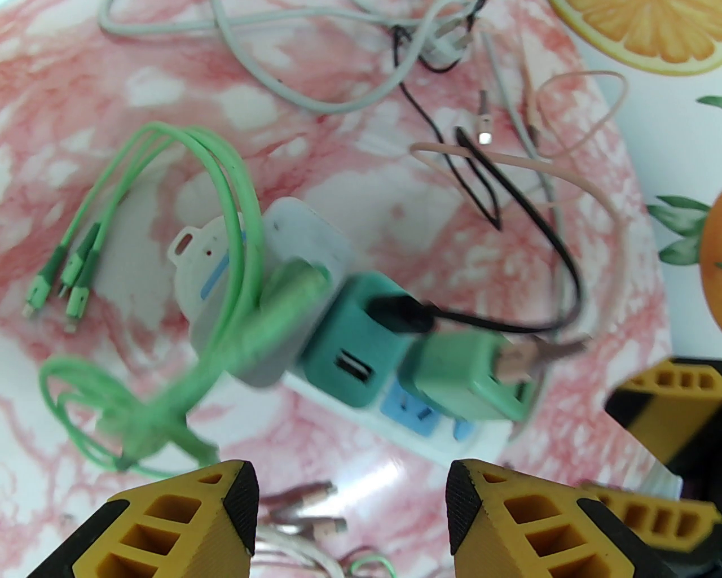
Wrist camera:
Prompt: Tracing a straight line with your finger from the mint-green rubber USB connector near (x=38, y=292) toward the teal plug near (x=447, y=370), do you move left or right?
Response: right

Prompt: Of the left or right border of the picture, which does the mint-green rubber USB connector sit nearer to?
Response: left

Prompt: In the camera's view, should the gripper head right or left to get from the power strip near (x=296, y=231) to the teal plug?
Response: right

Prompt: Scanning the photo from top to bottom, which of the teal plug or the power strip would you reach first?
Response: the power strip

